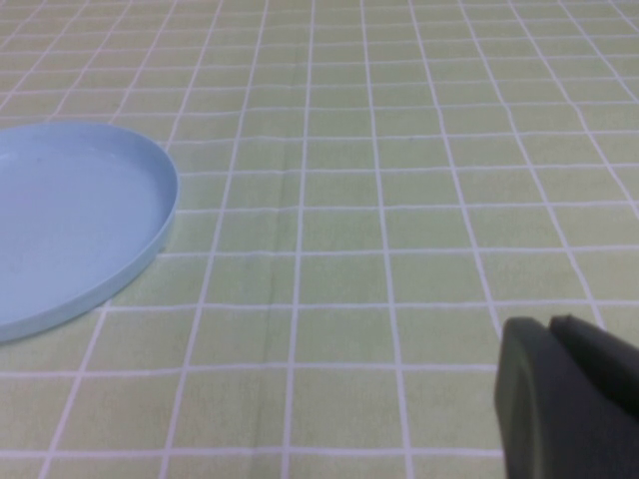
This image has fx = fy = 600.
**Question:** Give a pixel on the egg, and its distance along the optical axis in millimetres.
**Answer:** I can't see the egg here.

